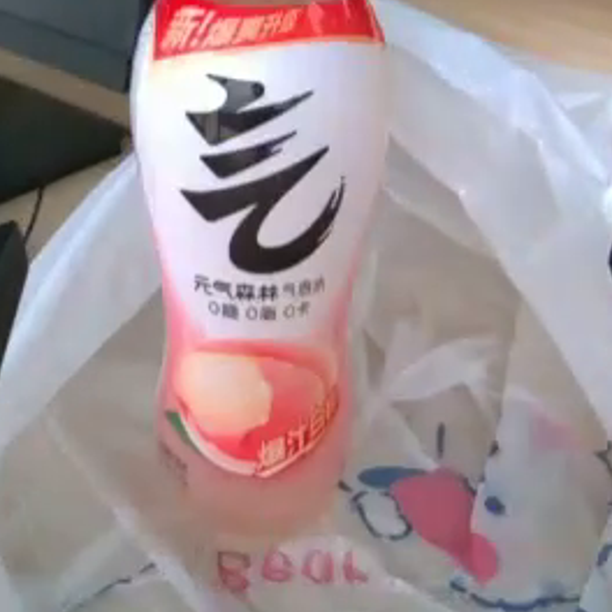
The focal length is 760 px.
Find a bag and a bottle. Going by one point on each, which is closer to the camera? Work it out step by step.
Bag: at (513, 538), depth ≈ 24.8 cm
Bottle: at (260, 56), depth ≈ 15.9 cm
Comparison: 15.9 < 24.8
Closer to the camera: bottle
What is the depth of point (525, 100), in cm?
23.5
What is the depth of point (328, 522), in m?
0.252
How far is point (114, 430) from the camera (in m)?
0.262
